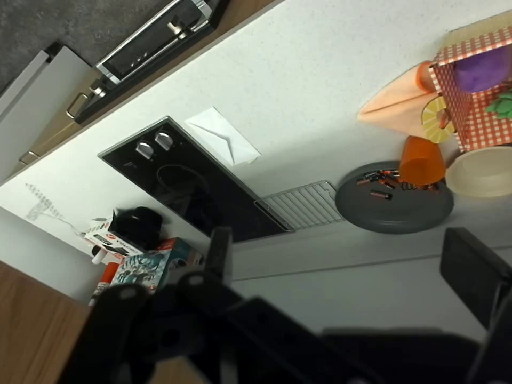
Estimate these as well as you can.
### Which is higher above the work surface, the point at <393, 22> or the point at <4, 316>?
the point at <4, 316>

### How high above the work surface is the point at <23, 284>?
20.3 in

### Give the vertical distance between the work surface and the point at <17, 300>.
20.8 in

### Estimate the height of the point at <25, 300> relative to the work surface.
20.7 in

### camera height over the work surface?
23.0 in

